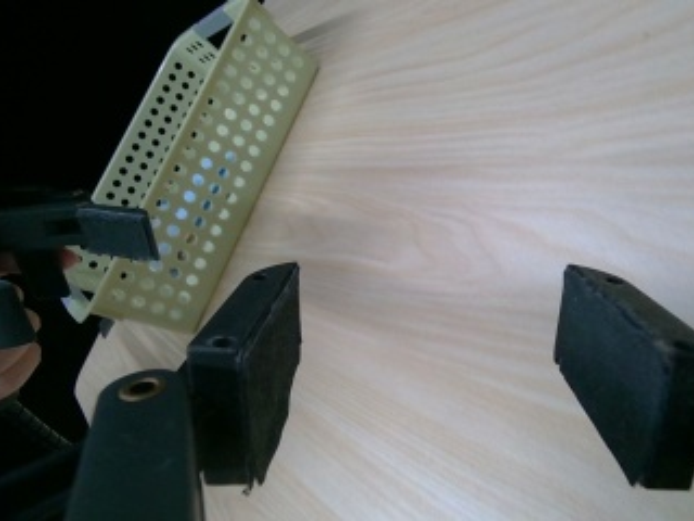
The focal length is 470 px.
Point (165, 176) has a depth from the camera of 0.366 m.
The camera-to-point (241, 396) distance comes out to 0.069 m.
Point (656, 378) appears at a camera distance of 0.065 m.
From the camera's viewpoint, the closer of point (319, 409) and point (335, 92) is point (319, 409).
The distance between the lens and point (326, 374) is 0.263 m.
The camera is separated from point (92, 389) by 0.559 m.
